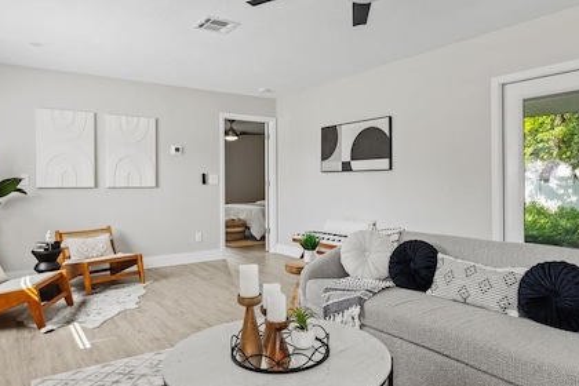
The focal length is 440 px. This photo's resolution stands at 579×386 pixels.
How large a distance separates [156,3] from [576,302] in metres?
3.28

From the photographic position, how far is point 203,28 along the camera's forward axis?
380 centimetres

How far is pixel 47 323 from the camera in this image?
3.73m

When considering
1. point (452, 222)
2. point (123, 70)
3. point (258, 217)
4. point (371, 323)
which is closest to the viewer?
point (371, 323)

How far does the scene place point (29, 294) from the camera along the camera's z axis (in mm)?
3569

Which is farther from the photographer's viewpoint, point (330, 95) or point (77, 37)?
point (330, 95)

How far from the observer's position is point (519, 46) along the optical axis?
3791 mm

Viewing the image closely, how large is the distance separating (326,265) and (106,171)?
3.52 m

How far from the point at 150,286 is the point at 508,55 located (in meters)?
4.31

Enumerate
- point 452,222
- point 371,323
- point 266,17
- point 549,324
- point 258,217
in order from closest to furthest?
point 549,324 < point 371,323 < point 266,17 < point 452,222 < point 258,217

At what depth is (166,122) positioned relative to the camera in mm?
6011

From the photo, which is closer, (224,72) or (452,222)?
(452,222)

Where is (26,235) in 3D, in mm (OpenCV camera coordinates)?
(-2990, 476, 5089)

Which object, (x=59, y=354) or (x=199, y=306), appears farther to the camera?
(x=199, y=306)

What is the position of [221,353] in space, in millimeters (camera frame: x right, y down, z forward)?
(-289, 683, 1898)

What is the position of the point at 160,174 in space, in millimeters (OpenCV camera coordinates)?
(-1745, -256, 6004)

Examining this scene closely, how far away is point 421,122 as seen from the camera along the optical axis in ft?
15.2

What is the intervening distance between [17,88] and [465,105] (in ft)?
16.0

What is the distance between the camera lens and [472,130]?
416 cm

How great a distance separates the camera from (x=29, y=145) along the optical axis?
5090 millimetres

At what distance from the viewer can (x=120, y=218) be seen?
5706 millimetres

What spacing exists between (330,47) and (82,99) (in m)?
3.14

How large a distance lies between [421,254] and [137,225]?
4105 mm
